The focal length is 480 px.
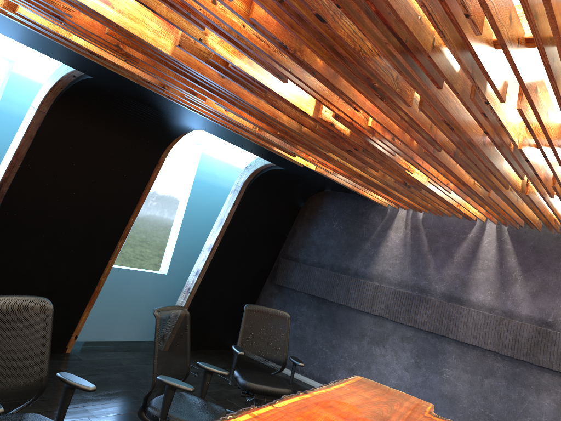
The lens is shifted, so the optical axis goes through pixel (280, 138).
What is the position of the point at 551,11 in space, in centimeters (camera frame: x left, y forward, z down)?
(-96, 170, -45)

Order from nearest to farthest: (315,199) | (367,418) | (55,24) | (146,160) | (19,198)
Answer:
(55,24)
(367,418)
(19,198)
(146,160)
(315,199)

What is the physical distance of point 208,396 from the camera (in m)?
5.79

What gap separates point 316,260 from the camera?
8135 mm

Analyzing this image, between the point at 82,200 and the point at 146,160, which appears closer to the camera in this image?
the point at 82,200

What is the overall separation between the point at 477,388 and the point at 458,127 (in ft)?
15.1

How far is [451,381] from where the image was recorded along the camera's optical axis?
6385mm

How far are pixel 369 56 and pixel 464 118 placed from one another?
101 cm

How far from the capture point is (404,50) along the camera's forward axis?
2364mm

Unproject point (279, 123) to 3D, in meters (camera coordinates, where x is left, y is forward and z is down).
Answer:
(0.01, 4.17, -0.13)

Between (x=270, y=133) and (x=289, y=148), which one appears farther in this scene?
(x=289, y=148)

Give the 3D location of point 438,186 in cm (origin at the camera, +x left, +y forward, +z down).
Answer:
(-169, 514, 51)

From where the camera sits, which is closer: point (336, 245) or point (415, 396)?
point (415, 396)

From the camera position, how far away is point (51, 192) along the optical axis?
17.3 feet

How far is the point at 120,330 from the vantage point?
724 centimetres

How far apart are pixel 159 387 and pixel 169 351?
0.85 ft

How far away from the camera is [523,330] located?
6081 mm

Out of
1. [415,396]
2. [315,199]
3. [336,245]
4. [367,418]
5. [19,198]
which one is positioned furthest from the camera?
[315,199]

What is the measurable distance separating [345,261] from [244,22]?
6007 millimetres

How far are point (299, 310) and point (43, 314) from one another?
5523 millimetres

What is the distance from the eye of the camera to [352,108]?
3507 millimetres

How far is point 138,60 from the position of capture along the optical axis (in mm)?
3436

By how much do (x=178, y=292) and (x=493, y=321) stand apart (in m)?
4.85
